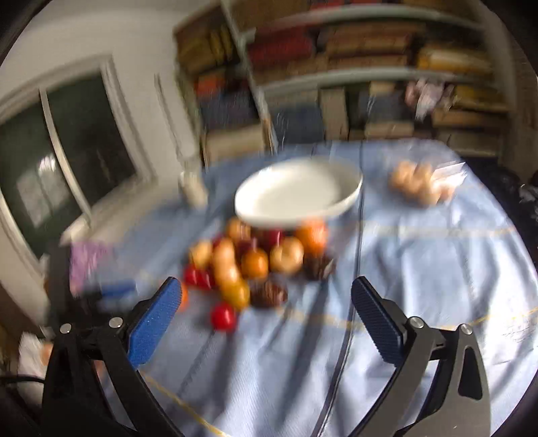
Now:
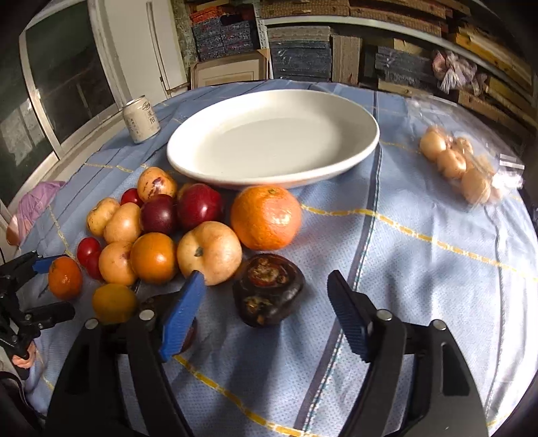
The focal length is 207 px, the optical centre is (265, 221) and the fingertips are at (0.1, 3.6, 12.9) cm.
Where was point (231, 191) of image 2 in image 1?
[285, 226]
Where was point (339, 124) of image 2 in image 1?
[337, 177]
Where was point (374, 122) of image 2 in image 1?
[359, 171]
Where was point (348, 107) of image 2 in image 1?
[341, 165]
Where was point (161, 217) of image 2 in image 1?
[252, 244]
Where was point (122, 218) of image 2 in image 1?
[226, 246]
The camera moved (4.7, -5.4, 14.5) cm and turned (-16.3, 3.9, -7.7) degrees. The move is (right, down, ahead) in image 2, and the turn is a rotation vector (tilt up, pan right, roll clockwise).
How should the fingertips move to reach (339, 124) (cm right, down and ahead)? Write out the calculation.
In image 1: (337, 177)
Lens distortion: too large to triangulate
Depth ≈ 24.5 cm
Right of the camera ≈ 10.0 cm
Down from the camera ≈ -13.1 cm
Offset = (right, down, depth) - fingertips = (10.0, -13.1, 24.5) - (0.1, 3.6, 12.9) = (9.9, -16.7, 11.6) cm
Between the fingers? no
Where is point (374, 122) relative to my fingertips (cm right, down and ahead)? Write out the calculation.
In image 1: (359, 171)
Lens distortion: too large to triangulate
Depth ≈ 19.6 cm
Right of the camera ≈ 12.6 cm
Down from the camera ≈ -11.5 cm
Offset = (right, down, depth) - fingertips = (12.6, -11.5, 19.6) - (0.1, 3.6, 12.9) = (12.5, -15.1, 6.7) cm
Between the fingers? no
